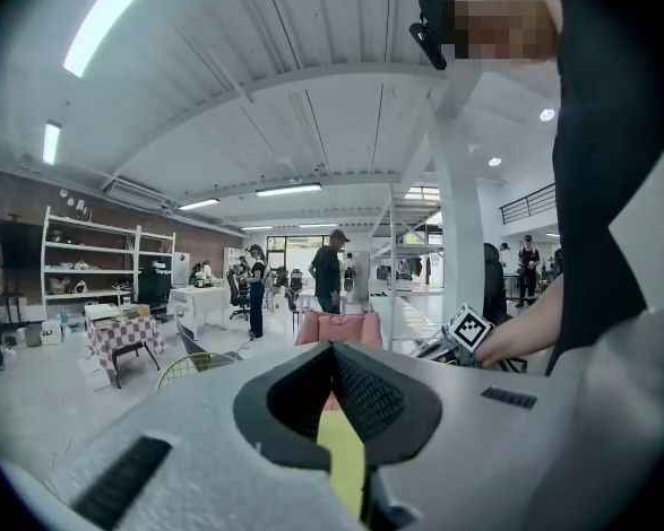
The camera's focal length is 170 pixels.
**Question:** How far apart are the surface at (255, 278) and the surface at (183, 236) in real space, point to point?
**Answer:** 323.3 centimeters.

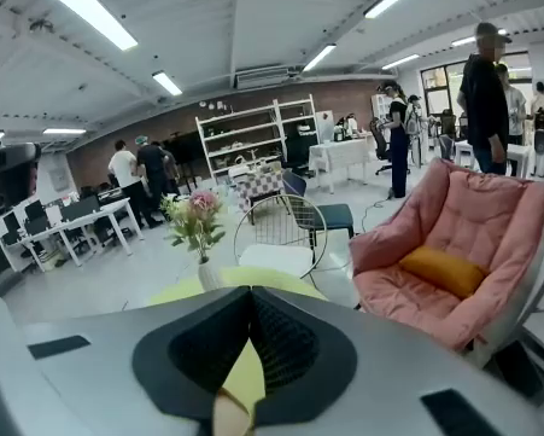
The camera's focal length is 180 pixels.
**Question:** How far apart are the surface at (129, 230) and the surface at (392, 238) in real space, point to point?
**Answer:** 416.3 centimeters.

